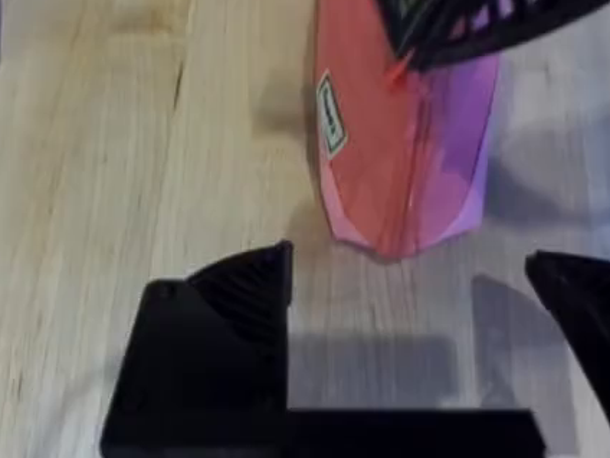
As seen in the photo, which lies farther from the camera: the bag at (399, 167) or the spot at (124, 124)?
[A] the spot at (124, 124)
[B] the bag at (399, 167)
A

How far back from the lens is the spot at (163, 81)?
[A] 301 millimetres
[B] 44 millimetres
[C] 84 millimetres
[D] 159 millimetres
A

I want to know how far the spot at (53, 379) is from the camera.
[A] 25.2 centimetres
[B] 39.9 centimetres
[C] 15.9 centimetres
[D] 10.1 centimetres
A

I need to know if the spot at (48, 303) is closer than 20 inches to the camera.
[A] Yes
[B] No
A

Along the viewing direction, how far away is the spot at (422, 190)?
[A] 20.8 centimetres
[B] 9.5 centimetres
A

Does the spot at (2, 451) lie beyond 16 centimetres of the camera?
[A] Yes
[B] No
A

